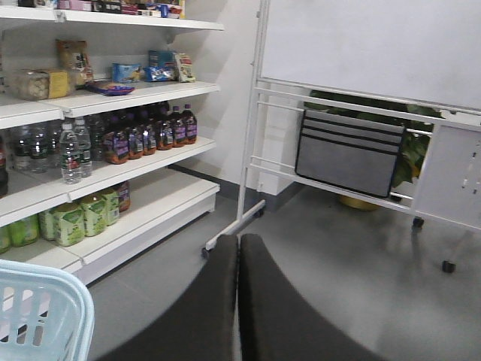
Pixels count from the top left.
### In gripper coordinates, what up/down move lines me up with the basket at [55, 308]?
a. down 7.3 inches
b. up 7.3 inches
a.

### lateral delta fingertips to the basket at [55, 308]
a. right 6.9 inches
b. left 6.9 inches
b.

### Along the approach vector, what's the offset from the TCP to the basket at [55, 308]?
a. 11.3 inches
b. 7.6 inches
b.

